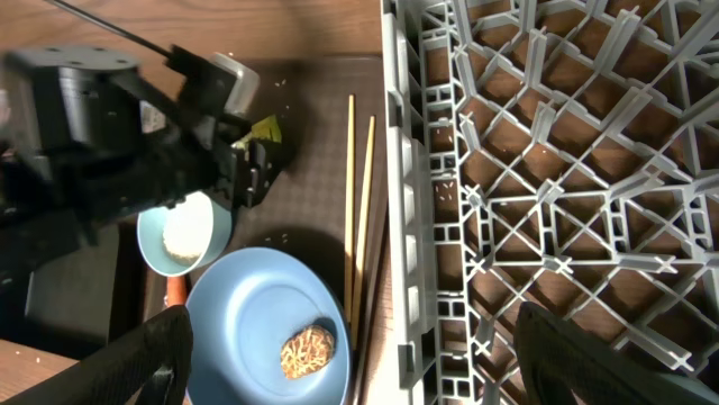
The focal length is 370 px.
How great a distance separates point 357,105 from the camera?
0.398m

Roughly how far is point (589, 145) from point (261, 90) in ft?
1.178

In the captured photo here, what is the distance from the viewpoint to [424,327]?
29.1cm

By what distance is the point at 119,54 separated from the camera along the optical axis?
252mm

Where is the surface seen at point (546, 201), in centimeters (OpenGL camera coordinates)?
(16.0, -0.1, -30.5)

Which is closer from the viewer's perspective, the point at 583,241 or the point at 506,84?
the point at 583,241

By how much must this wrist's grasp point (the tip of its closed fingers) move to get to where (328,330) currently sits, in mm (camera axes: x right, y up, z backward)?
(-28, -99, -283)

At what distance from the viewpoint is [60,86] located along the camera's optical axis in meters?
0.213

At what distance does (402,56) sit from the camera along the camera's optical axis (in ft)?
1.002

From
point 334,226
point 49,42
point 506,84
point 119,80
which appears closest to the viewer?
point 119,80

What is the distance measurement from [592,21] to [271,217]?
36.7 centimetres

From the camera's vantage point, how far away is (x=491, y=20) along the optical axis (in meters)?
0.340

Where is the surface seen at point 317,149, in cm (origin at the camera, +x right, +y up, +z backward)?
(-4.3, 5.8, -41.1)

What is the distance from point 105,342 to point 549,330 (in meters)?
0.603

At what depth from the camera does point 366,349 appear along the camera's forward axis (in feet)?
1.195

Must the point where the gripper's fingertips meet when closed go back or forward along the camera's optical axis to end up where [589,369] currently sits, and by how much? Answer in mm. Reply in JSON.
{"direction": "back", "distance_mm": 26}

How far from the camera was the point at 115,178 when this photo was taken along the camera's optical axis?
0.259m

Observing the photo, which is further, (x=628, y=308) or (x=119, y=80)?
(x=628, y=308)

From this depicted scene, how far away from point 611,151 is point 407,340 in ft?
0.749

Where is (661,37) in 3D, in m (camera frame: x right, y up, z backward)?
(0.247, 0.131, -0.292)

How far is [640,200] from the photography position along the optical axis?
0.284 m

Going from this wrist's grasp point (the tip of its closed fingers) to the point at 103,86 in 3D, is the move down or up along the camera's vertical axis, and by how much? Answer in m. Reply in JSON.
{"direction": "up", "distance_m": 0.107}

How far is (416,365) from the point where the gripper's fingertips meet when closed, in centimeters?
20.2

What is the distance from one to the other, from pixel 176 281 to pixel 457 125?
1.228 feet

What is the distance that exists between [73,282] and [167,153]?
1.325ft

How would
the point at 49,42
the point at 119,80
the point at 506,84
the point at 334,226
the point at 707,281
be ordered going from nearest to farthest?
1. the point at 119,80
2. the point at 707,281
3. the point at 506,84
4. the point at 334,226
5. the point at 49,42

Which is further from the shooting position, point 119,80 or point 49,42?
point 49,42
